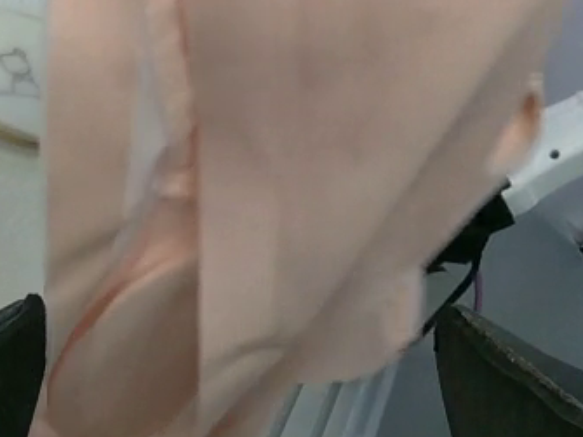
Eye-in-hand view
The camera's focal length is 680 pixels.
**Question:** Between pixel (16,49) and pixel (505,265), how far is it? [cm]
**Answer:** Straight line: 53.9 centimeters.

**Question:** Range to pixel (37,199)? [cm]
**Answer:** I'd say 48.6 centimeters.

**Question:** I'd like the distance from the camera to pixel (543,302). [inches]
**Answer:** It's 29.8 inches away.

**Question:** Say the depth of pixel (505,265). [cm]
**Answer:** It's about 75.7 centimeters away.

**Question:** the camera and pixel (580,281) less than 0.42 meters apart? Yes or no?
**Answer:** no

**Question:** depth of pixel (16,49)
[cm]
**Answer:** It's 55.2 centimeters away.

